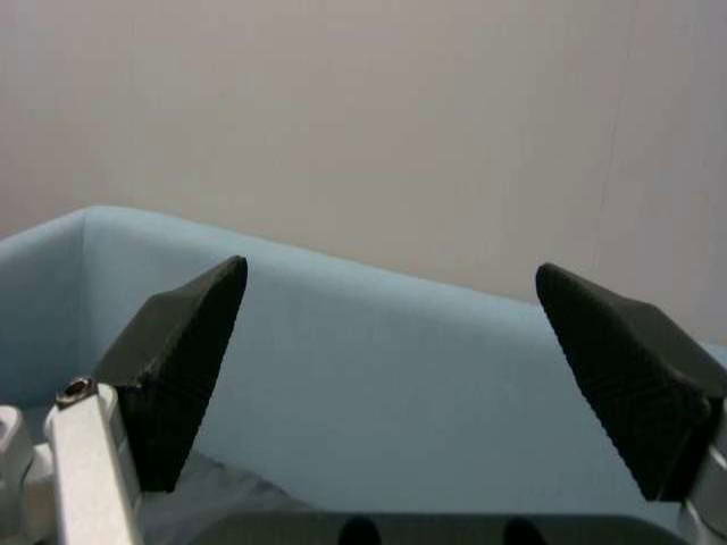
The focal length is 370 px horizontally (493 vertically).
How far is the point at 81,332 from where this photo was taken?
933mm

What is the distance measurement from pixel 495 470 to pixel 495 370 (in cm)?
13.5

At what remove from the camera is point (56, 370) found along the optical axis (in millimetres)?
902

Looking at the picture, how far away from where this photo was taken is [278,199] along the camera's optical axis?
2.773ft

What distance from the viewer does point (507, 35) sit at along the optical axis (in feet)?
2.204

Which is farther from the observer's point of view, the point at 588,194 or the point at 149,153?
the point at 149,153

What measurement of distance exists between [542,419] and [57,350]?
1.088m

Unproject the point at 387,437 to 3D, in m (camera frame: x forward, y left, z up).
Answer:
(0.689, -0.051, -0.230)

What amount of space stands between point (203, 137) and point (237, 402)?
1.591 ft

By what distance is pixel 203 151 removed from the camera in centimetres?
89.8

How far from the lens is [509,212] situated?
2.297 ft

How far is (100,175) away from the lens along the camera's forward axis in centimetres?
102.0

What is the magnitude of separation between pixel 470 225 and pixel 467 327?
6.93 inches

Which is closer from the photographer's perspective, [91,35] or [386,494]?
[386,494]

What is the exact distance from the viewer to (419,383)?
0.659 meters

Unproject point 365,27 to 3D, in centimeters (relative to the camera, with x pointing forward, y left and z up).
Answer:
(74.5, -0.9, 37.8)

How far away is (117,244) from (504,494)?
0.936 m

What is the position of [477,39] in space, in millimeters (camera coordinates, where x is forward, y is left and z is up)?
(687, -221, 333)

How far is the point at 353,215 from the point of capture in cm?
79.4

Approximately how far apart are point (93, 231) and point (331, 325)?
65.1cm
